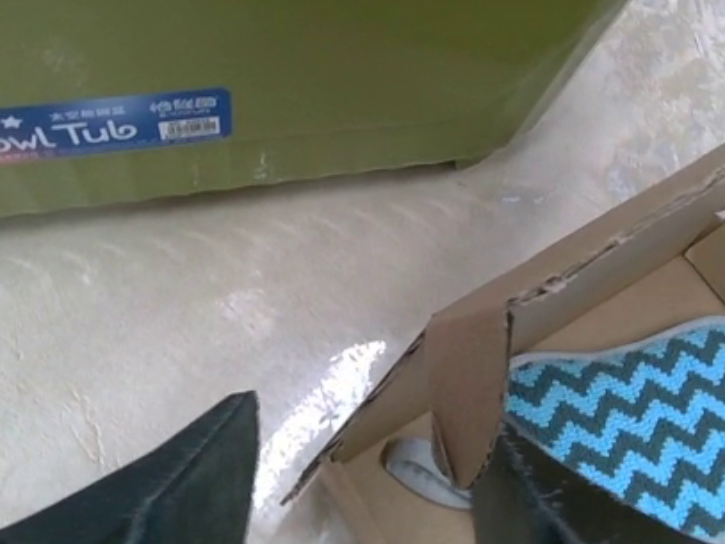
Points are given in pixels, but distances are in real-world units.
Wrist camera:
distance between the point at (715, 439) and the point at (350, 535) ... 0.14 metres
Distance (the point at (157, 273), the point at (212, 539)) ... 0.18 metres
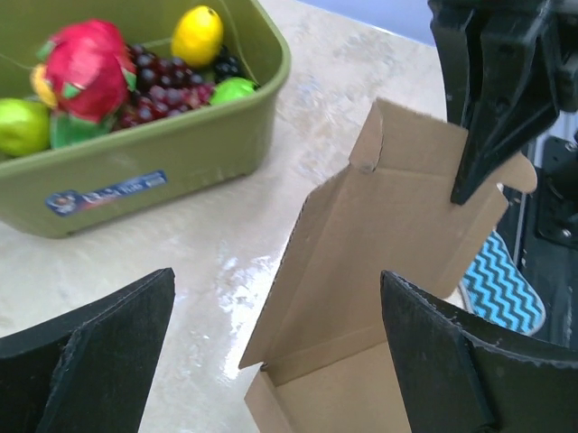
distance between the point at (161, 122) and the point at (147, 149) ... 0.04 metres
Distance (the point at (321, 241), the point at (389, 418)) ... 0.16 metres
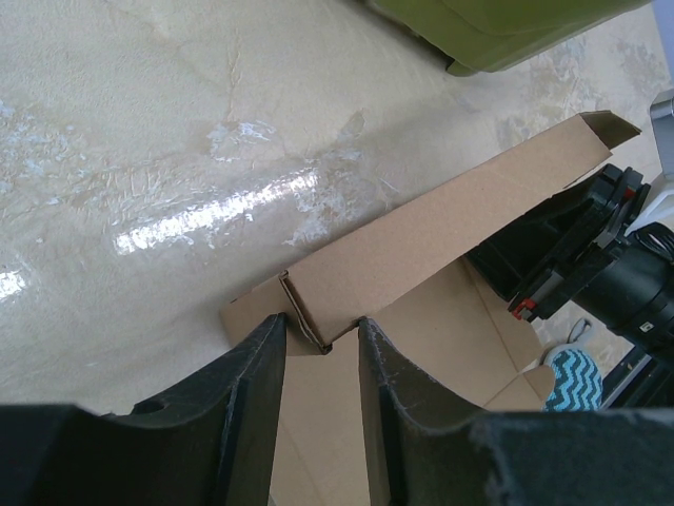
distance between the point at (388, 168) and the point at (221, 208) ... 0.13 metres
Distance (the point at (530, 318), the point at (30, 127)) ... 0.32 metres
